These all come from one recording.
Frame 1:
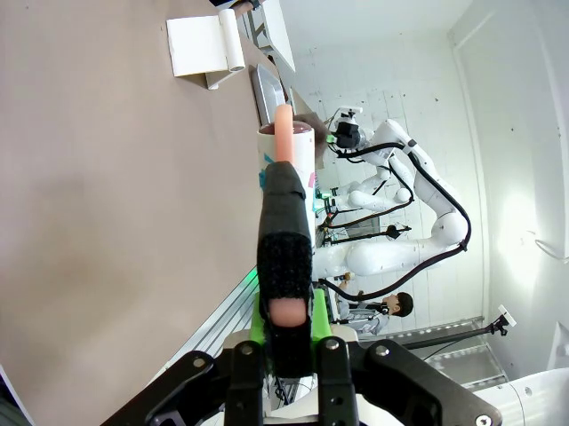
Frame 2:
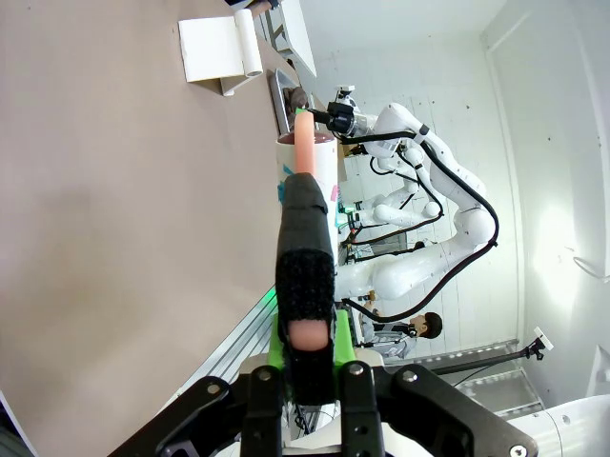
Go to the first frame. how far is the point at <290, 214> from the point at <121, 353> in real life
About 0.25 m
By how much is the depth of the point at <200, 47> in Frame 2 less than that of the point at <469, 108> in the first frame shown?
3.29 m
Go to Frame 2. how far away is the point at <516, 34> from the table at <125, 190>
About 4.04 m
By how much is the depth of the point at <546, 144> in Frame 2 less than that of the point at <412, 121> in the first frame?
1.22 m
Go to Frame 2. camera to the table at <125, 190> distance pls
About 0.29 m
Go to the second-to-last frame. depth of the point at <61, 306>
About 0.20 m
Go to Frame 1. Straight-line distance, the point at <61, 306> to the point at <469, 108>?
About 4.71 m
